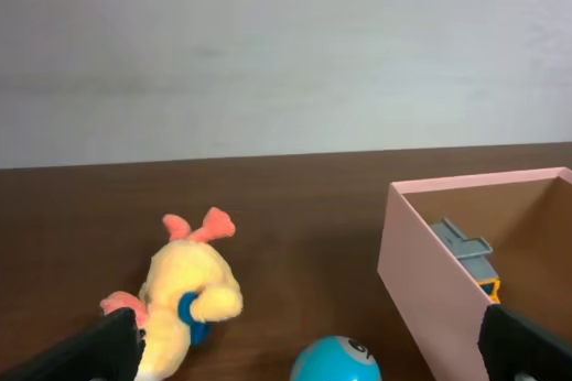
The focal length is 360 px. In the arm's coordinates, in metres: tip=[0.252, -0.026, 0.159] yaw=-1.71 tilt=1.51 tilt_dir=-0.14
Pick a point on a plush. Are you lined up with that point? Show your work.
Plush: pixel (189, 297)
Where the gripper would land if lowered vertically: below the image
Gap right in the image ≈ -0.092 m
Gap up in the image ≈ 0.128 m
Image right, in the arm's axes = (cos(yaw), sin(yaw)) = (cos(-1.71), sin(-1.71)) = (-0.139, -0.990)
Image up, in the arm's axes = (-sin(yaw), cos(yaw)) = (0.990, -0.139)
Move = gap right × image right + gap up × image up = -0.092 × (-0.139, -0.990) + 0.128 × (0.990, -0.139) = (0.140, 0.073) m
Target = tip + move = (0.252, -0.026) + (0.140, 0.073) = (0.392, 0.047) m
Distance to move = √(0.140² + 0.073²) = 0.158 m
Lined up (within 0.02 m)? 0.158 ≥ 0.02, so no
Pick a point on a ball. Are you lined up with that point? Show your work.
Ball: pixel (336, 368)
Where the gripper would land if lowered vertically: below the image
Gap right in the image ≈ 0.015 m
Gap up in the image ≈ 0.066 m
Image right, in the arm's axes = (cos(yaw), sin(yaw)) = (cos(-1.71), sin(-1.71)) = (-0.139, -0.990)
Image up, in the arm's axes = (-sin(yaw), cos(yaw)) = (0.990, -0.139)
Move = gap right × image right + gap up × image up = 0.015 × (-0.139, -0.990) + 0.066 × (0.990, -0.139) = (0.063, -0.024) m
Target = tip + move = (0.252, -0.026) + (0.063, -0.024) = (0.315, -0.050) m
Distance to move = √(0.063² + (-0.024)²) = 0.067 m
Lined up (within 0.02 m)? 0.067 ≥ 0.02, so no
